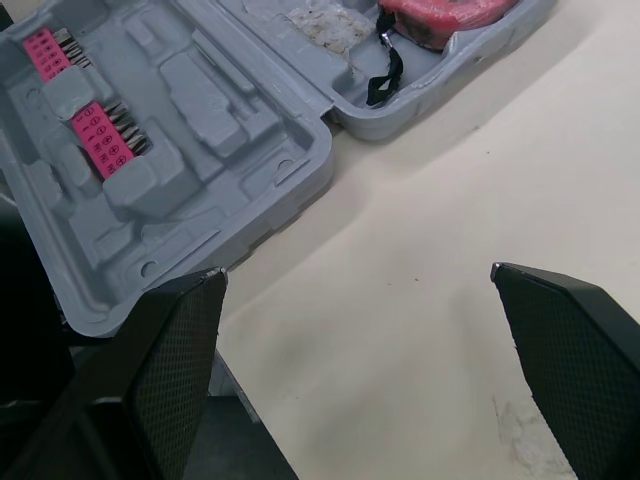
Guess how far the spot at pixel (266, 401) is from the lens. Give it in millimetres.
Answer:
136mm.
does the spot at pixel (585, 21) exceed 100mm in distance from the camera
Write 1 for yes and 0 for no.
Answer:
1
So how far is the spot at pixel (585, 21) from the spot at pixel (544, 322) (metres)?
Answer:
0.162m.
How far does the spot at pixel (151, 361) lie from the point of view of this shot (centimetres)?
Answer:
6.2cm.
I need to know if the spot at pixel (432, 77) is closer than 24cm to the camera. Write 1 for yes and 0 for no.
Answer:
1
